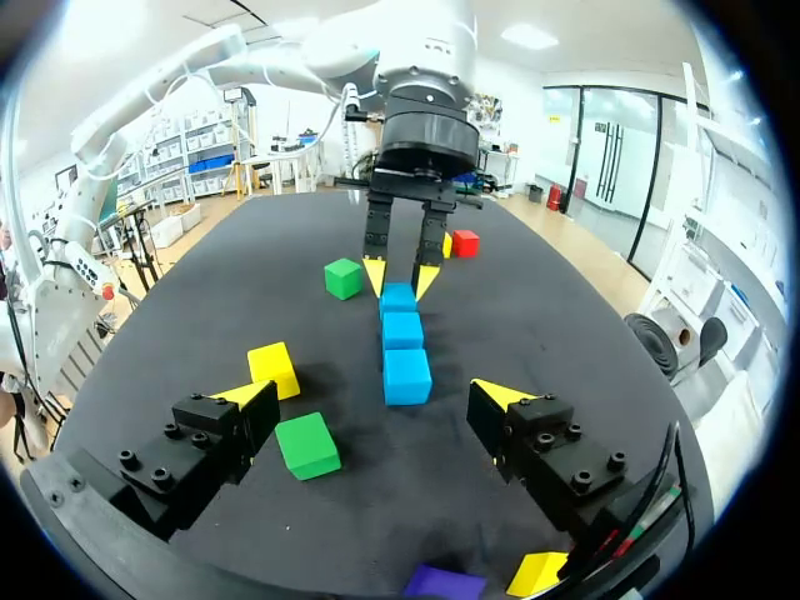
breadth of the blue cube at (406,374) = 3 centimetres
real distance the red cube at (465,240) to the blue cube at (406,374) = 25 centimetres
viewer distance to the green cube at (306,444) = 12 centimetres
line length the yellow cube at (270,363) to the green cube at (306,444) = 7 centimetres
